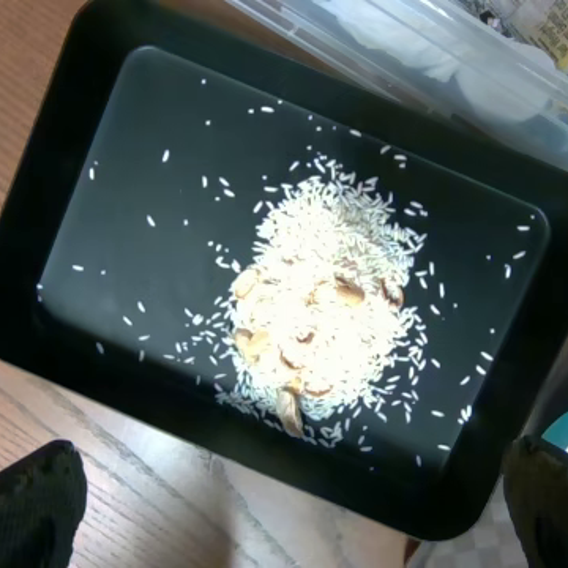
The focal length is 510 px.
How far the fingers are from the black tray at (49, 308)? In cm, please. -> 23.6
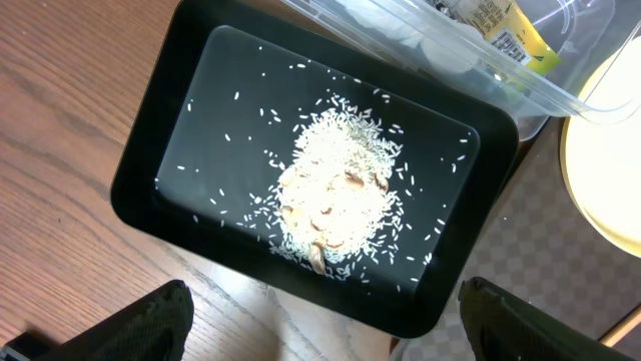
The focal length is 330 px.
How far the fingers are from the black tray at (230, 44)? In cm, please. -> 24.6
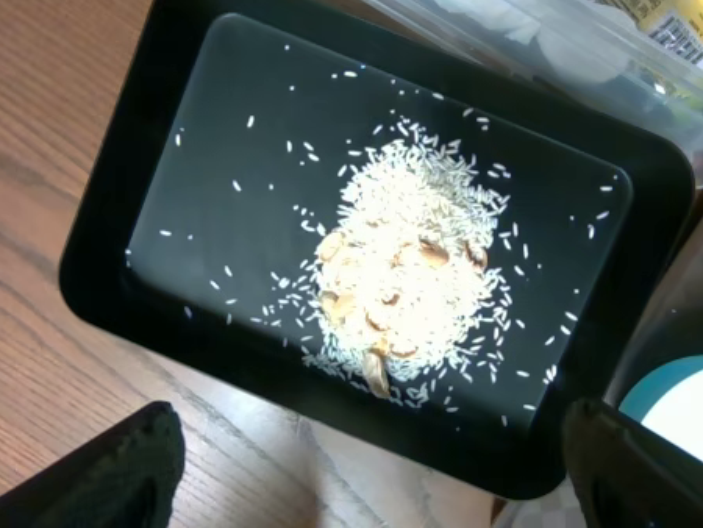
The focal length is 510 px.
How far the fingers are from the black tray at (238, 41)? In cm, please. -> 24.5
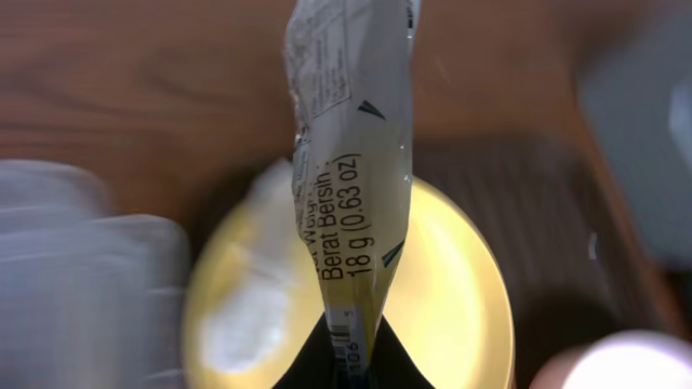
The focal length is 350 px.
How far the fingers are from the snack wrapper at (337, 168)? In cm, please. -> 4.7
